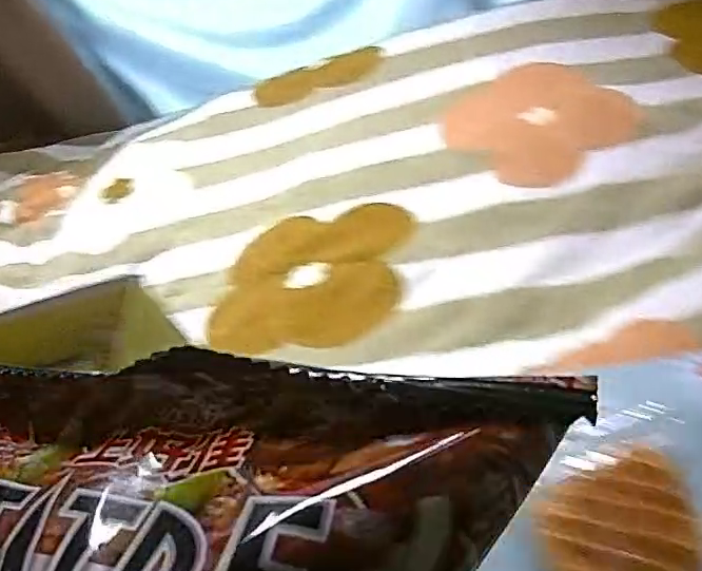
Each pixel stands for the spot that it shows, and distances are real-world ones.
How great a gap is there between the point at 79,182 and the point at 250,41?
56.0cm

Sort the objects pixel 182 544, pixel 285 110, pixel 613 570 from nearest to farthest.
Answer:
pixel 182 544, pixel 613 570, pixel 285 110

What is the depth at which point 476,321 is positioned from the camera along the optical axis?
709mm

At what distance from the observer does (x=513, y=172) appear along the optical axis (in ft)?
2.818

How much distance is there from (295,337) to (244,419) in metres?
0.696

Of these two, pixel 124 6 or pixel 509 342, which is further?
pixel 124 6

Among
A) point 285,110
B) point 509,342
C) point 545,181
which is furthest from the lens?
point 285,110

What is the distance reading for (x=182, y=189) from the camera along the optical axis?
1121 millimetres

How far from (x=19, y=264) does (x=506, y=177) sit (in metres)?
0.900

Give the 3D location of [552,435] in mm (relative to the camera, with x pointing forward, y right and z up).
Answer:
(82, 28, -19)

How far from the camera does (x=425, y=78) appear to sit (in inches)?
42.66

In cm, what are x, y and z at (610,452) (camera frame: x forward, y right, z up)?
(32.6, 14.6, -8.3)

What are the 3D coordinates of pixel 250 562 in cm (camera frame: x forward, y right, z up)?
(6.9, -1.1, -3.2)

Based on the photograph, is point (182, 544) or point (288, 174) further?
point (288, 174)

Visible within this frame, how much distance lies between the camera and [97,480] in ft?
0.267

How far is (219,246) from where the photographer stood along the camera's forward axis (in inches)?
38.41

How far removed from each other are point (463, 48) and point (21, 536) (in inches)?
45.71

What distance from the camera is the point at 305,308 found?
0.815 metres

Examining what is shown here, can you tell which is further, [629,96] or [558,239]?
[629,96]

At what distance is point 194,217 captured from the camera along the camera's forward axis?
1050 millimetres

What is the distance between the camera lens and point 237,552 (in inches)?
2.72

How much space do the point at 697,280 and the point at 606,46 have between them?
1.804ft

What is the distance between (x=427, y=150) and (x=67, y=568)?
925mm
